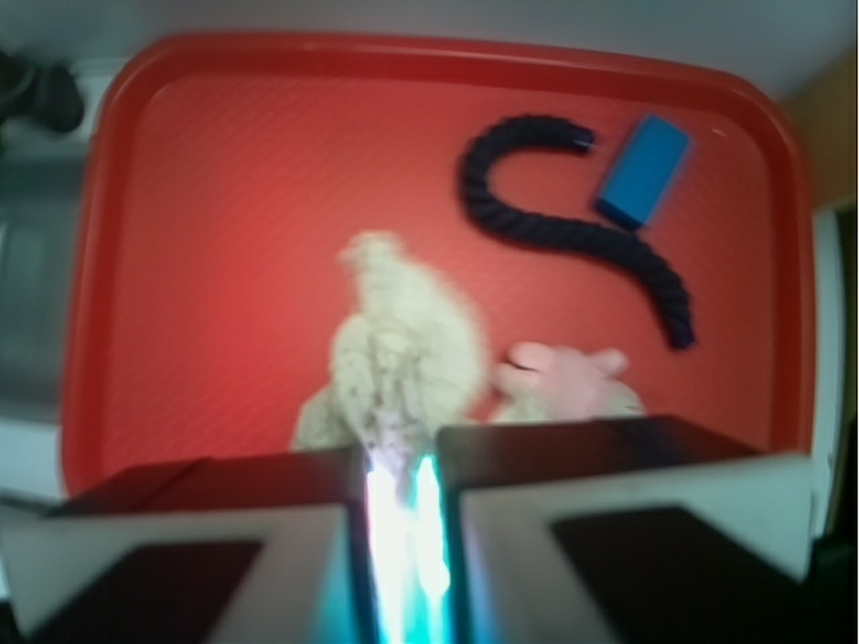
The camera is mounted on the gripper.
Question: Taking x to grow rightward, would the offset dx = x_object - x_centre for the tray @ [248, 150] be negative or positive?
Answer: Negative

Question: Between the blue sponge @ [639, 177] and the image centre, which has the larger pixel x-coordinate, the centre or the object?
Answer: The object

